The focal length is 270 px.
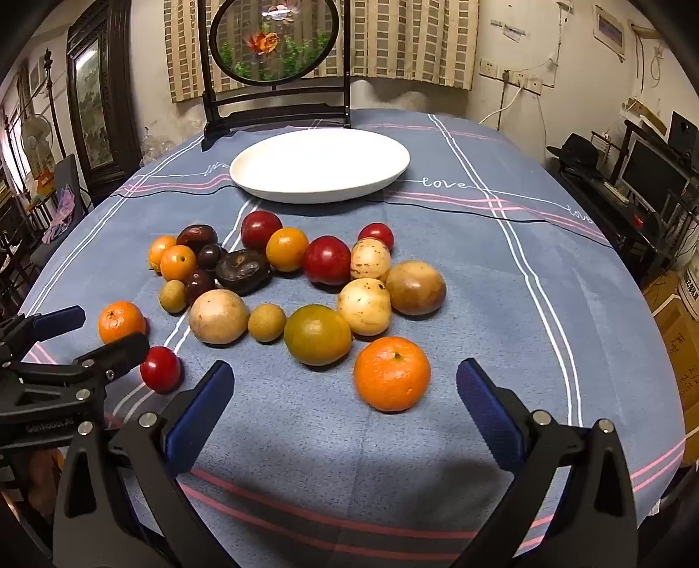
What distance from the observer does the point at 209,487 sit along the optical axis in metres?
0.10

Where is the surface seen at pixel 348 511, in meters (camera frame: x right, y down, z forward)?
(0.001, 0.115, 0.101)

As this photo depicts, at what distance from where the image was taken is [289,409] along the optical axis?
146 mm

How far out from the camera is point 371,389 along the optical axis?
135 millimetres

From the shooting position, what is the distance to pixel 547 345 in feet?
0.55

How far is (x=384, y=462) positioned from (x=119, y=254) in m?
0.37

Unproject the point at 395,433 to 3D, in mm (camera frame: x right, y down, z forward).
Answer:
(28, 85, 135)

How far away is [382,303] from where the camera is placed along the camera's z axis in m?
0.17

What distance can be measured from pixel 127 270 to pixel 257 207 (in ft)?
0.59

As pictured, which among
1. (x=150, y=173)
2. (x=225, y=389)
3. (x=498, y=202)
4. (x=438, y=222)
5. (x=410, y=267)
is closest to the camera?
(x=225, y=389)

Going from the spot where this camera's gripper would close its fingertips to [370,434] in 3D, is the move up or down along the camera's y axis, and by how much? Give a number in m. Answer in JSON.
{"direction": "down", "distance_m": 0.048}

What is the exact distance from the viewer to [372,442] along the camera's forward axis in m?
0.13

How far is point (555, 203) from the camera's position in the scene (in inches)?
12.56

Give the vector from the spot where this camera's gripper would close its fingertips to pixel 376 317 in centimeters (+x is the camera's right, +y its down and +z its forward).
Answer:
(1.8, -1.6, 3.8)

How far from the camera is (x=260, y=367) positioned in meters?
0.17

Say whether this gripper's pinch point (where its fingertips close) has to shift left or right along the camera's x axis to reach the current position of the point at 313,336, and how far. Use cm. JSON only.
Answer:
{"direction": "left", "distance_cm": 2.0}

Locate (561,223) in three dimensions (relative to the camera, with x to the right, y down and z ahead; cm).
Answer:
(30.1, -8.6, 27.9)

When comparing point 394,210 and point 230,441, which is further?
point 394,210

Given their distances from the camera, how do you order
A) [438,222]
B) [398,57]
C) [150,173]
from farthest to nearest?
1. [398,57]
2. [150,173]
3. [438,222]

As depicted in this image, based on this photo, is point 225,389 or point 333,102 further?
point 333,102

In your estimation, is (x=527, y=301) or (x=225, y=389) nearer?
(x=225, y=389)

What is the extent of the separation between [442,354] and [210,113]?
70.6cm

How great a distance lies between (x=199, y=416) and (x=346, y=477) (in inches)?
3.48

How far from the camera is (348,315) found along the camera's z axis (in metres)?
0.17

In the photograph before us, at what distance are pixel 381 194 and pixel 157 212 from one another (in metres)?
0.32

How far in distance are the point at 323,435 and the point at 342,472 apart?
0.080ft

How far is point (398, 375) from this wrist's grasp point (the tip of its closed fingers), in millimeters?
28
